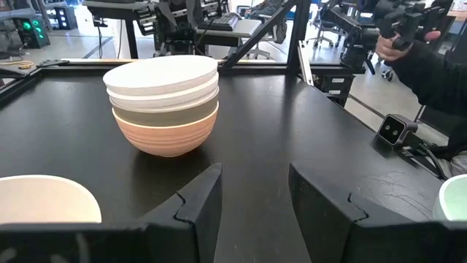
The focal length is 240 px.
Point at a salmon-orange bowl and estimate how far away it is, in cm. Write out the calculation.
Position in the image: (168, 141)
Opposite edges: (123, 133), (212, 128)
Apparent size = √((212 - 123)² + (133 - 128)²) = 89 px
Physical size ≈ 12.0 cm
Depth = focal length × physical size / apparent size = 240 × 12.0 / 89 = 32.4 cm
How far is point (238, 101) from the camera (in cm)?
56.9
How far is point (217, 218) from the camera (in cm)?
9.1
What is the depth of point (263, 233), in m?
0.26
